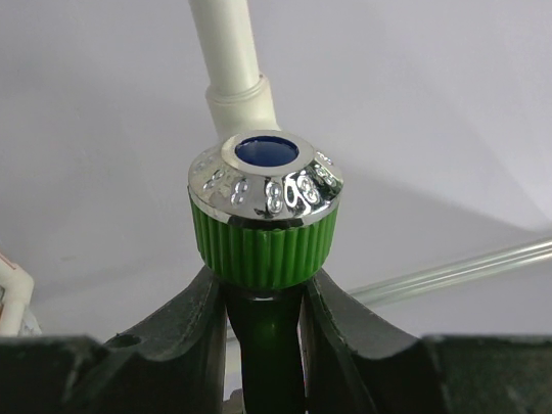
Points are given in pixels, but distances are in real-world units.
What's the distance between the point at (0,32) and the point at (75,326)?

around 44.2cm

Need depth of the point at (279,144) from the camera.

around 11.1cm

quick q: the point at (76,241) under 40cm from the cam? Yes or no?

no

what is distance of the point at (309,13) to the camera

around 48.7cm

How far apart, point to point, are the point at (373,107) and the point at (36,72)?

around 42.7cm

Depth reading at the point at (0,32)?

around 44.3cm

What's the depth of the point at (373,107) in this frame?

around 55.5cm

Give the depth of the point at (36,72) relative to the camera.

around 46.8cm

